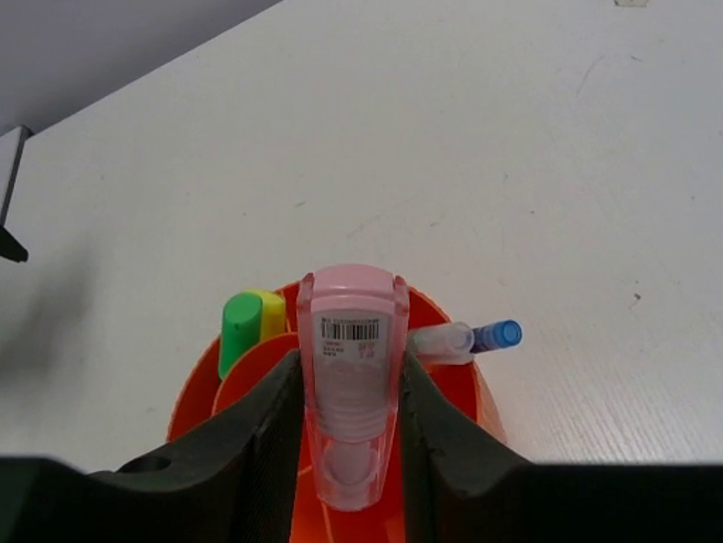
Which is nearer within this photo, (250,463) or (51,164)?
(250,463)

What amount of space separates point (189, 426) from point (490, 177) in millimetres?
256

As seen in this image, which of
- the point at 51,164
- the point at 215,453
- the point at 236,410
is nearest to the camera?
the point at 215,453

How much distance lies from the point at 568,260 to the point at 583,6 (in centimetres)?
24.5

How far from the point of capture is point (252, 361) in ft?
0.770

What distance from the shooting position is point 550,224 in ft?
1.152

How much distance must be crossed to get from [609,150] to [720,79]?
0.279 feet

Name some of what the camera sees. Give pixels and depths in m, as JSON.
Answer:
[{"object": "yellow marker", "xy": [274, 308], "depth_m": 0.255}, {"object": "green marker", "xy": [240, 333], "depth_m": 0.235}, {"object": "pink tube", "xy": [352, 351], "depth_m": 0.133}]

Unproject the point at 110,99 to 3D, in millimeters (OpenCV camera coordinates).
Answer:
(-304, -208, 687)

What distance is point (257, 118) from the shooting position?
543 millimetres

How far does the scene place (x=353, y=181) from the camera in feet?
1.451

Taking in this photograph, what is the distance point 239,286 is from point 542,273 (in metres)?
0.225

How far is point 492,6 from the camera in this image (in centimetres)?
49.6

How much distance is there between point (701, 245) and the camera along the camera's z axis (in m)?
0.305

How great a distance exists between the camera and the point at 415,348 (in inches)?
8.32

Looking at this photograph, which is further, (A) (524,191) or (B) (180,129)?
(B) (180,129)

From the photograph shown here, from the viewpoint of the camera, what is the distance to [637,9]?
1.391 feet

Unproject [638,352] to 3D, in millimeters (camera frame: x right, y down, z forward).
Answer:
(147, 43, 286)
